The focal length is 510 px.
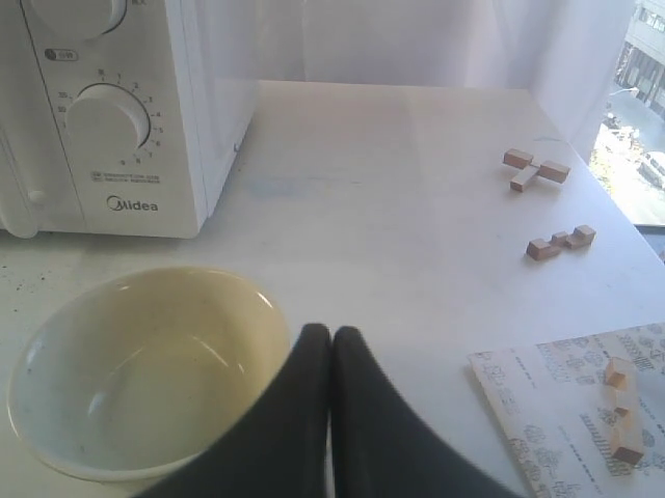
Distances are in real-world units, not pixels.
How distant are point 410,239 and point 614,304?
5.84 inches

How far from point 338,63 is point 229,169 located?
329 mm

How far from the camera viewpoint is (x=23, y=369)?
0.776 ft

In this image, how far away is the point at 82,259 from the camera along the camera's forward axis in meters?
0.391

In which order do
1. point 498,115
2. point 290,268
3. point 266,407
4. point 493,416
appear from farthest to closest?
point 498,115 > point 290,268 > point 493,416 > point 266,407

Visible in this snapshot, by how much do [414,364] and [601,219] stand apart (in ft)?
0.768

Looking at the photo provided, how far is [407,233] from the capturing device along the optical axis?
418 millimetres

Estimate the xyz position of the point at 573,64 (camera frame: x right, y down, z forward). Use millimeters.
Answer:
(334, -223, 713)

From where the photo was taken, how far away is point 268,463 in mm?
65

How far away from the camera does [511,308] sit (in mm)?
346

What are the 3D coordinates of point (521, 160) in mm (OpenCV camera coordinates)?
(182, -63, 492)

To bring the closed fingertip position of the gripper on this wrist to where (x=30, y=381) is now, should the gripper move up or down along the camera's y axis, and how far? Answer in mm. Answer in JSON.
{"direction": "down", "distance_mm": 40}

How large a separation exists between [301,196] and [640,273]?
0.902 ft

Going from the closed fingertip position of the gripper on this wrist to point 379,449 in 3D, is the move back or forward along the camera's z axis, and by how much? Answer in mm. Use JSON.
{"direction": "back", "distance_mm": 51}

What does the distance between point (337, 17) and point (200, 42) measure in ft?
1.269

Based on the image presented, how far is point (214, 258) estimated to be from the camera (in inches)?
15.56

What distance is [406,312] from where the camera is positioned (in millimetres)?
344

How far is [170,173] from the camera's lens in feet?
1.150

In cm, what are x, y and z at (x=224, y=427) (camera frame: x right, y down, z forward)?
(-5.5, 10.6, 26.9)

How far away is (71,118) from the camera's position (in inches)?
12.18

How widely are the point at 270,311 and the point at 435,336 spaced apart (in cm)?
11.3

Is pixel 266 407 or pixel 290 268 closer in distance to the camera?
pixel 266 407

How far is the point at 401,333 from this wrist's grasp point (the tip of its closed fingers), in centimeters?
21.6

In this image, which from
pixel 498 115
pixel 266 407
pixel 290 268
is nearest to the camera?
pixel 266 407

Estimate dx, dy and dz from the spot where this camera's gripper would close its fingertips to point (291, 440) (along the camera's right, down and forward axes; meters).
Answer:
(-0.005, -0.002, -0.049)

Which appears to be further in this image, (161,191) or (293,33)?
(293,33)

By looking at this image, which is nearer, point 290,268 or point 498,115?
point 290,268
